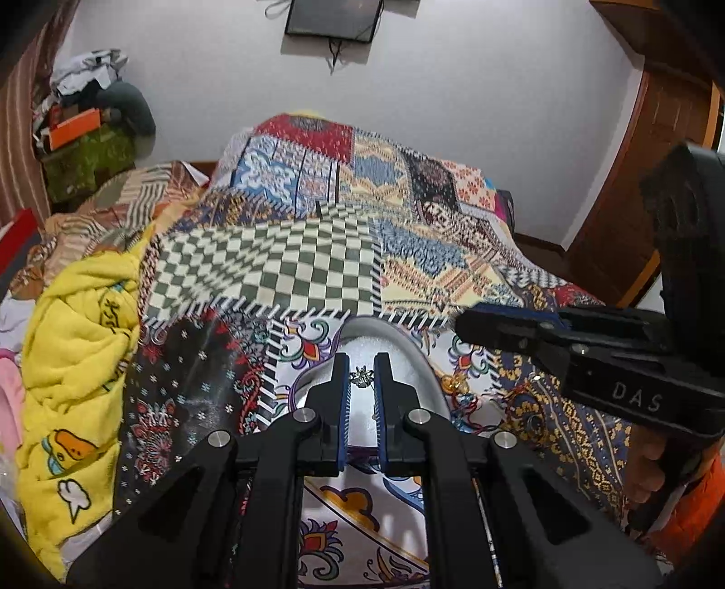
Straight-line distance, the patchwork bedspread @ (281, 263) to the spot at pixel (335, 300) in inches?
Approximately 2.3 inches.

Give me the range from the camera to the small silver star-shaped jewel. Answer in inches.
Approximately 7.0 inches.

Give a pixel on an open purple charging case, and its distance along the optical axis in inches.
Open purple charging case not found.

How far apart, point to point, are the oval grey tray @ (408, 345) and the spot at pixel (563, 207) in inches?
Approximately 86.2 inches.

